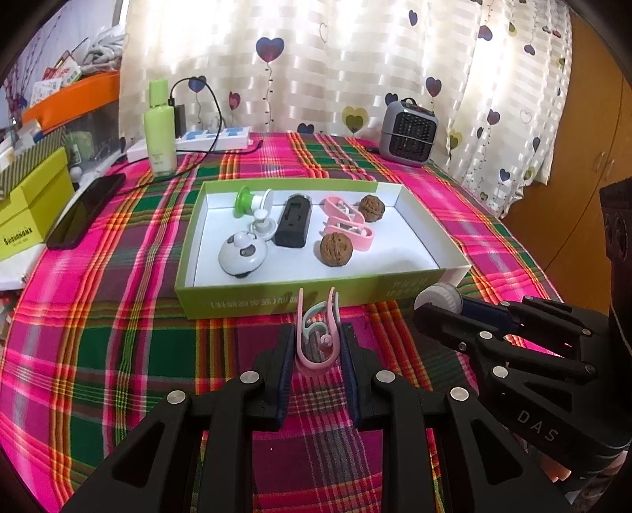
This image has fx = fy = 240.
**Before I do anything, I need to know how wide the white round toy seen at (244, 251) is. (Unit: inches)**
1.5

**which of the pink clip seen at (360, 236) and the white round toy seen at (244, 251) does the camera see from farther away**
pink clip

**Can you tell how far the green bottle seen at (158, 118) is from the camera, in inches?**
9.4

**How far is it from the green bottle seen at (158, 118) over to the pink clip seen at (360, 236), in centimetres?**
31.5

